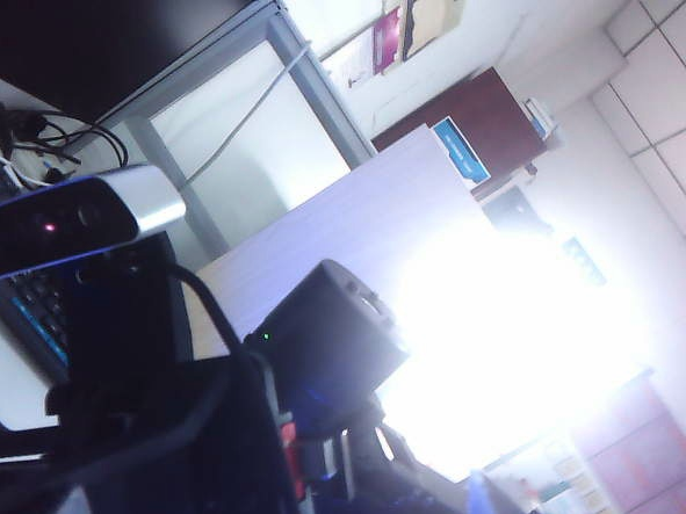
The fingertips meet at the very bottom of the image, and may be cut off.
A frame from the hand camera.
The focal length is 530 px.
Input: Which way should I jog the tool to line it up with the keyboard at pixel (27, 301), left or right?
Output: left
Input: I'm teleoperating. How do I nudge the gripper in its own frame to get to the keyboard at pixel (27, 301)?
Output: left: 0.246 m, down: 0.154 m, forward: 0.318 m
